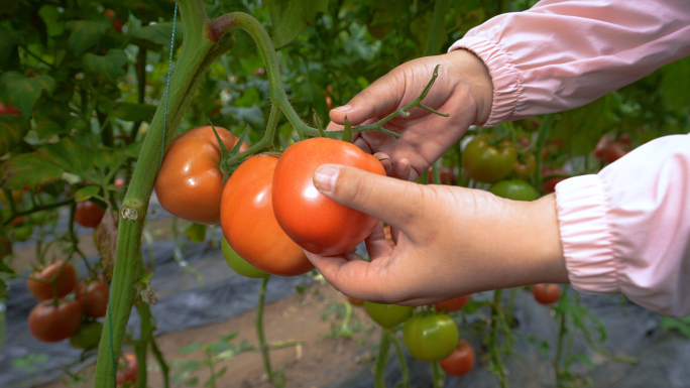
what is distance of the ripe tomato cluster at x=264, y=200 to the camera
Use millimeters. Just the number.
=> 319
